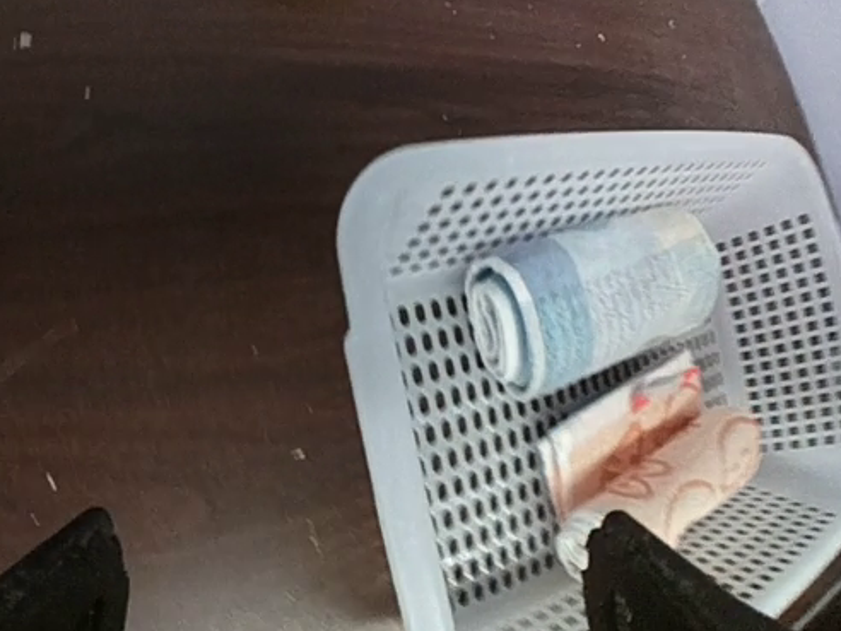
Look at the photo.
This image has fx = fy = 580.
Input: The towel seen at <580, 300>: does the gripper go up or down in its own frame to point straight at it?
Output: It's down.
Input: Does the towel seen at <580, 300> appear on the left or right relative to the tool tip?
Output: From what I can see, right.
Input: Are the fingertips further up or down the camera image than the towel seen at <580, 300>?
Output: The fingertips are further down in the camera image.
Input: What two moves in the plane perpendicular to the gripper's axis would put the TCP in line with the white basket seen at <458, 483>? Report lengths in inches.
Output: Go 2.2 in right and 5.6 in down.
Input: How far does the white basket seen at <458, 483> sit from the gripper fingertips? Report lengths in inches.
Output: It's 8.3 in.
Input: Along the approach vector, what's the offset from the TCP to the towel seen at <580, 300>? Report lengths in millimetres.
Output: 162 mm in the pointing direction.
